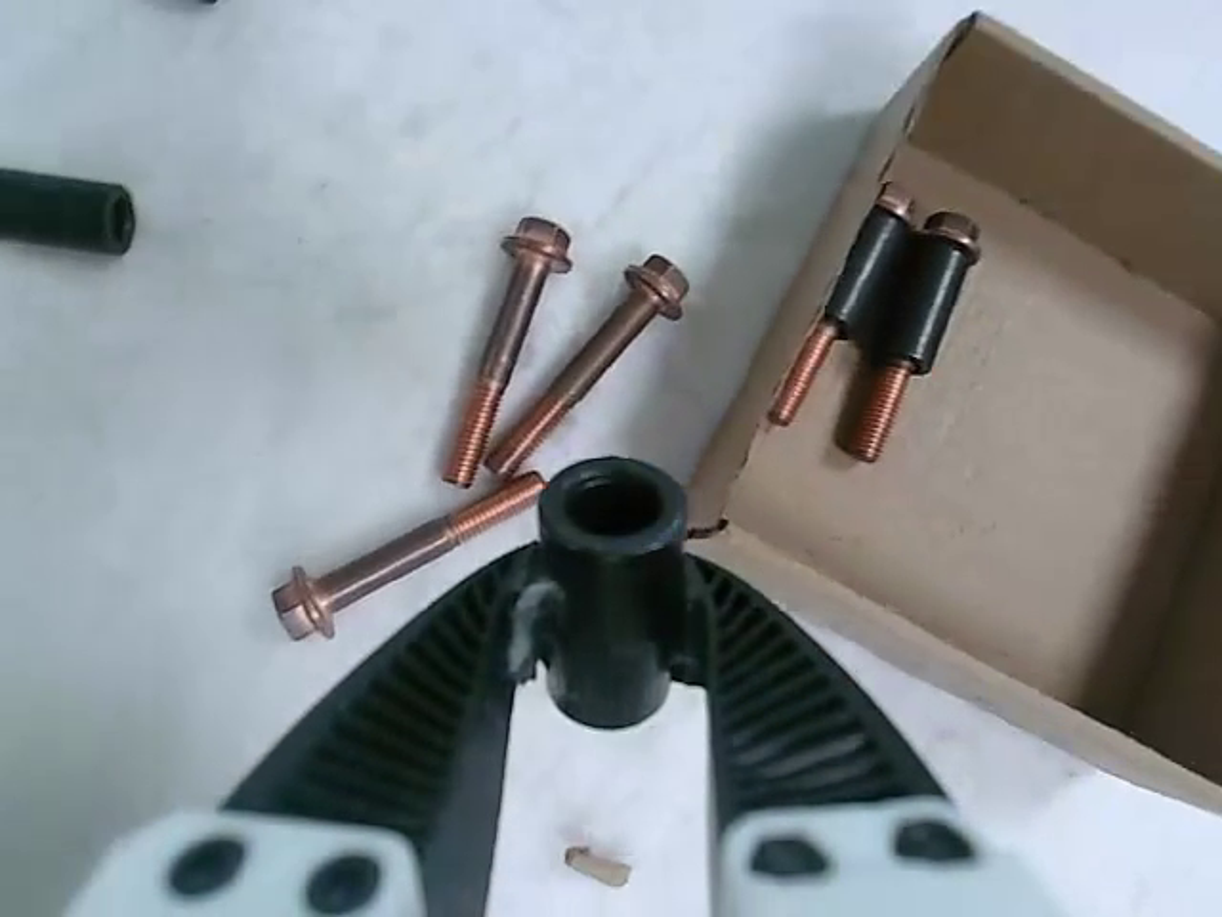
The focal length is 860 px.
The breadth of the black sleeve is about 2.3 cm.
The physical length of the black sleeve comes to roughly 4.1 cm.
Along the camera's viewing axis, the black sleeve is 11.9 cm out.
The picture puts the cardboard box at a depth of 26.6 cm.
